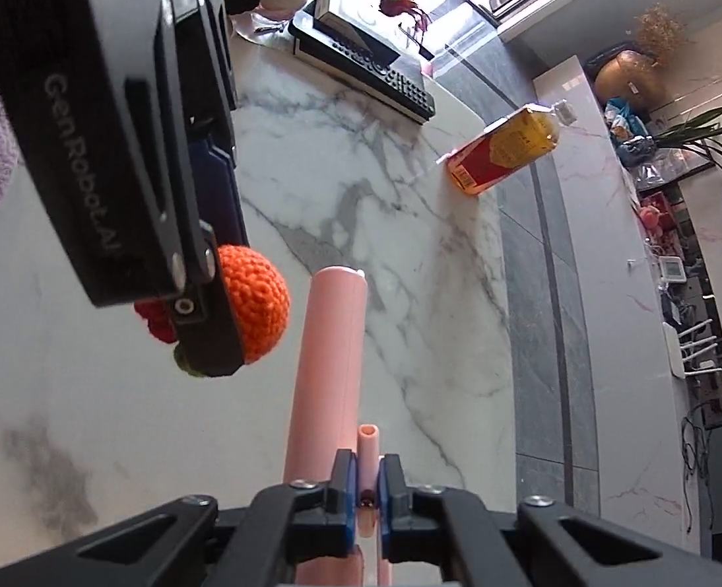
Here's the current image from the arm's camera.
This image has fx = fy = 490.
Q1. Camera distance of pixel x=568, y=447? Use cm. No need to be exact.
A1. 138 centimeters

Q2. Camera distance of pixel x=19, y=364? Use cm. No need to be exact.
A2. 25 centimeters

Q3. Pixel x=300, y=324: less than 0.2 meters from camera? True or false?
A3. false

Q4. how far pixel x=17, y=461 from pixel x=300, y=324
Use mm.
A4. 239 millimeters

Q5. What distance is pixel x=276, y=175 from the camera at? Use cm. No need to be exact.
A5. 44 centimeters

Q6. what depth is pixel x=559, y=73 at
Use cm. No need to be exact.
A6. 230 centimeters

